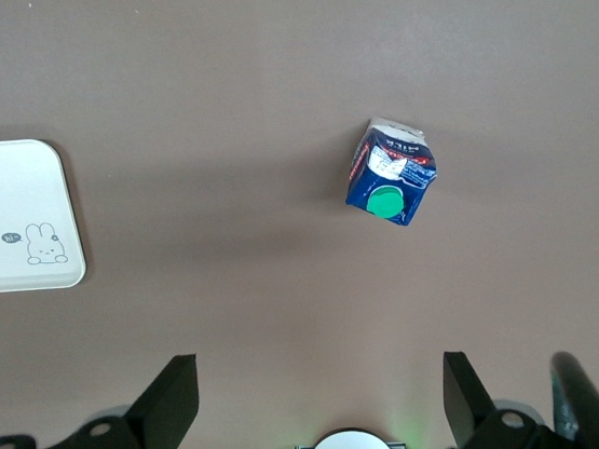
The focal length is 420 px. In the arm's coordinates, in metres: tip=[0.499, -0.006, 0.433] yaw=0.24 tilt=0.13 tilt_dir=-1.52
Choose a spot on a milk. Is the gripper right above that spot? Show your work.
Milk: pixel (391, 173)
Where the gripper would land: (344, 174)
Offset right in the image ≈ 0.047 m
Offset up in the image ≈ 0.036 m
Image right, in the arm's axes = (cos(yaw), sin(yaw)) = (cos(0.24), sin(0.24)) = (0.971, 0.238)
Image up, in the arm's axes = (-sin(yaw), cos(yaw)) = (-0.238, 0.971)
Move = offset right * image right + offset up * image up = 0.047 * (0.971, 0.238) + 0.036 * (-0.238, 0.971) = (0.037, 0.046) m
Target = tip + move = (0.499, -0.006) + (0.037, 0.046) = (0.536, 0.040) m
Length of the move = sqrt(0.037^2 + 0.046^2) = 0.059 m
Lined up (within 0.02 m)? 0.059 >= 0.02, so no
